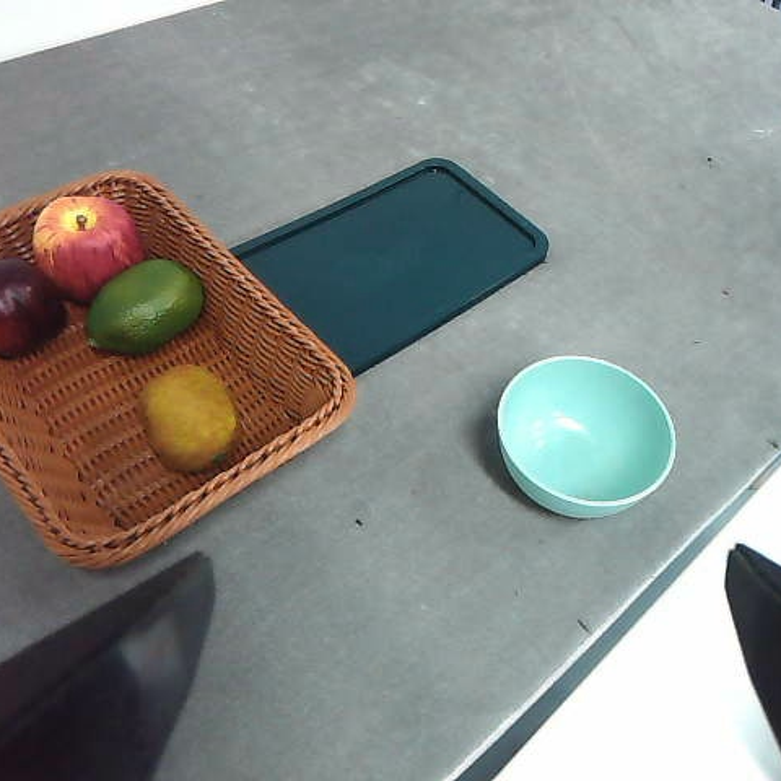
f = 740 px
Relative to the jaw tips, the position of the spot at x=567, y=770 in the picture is lower.
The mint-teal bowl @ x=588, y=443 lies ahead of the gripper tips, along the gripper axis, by 0.39 m.
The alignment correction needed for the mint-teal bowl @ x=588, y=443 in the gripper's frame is 0.08 m right and 0.16 m down.
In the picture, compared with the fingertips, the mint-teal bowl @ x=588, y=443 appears higher.
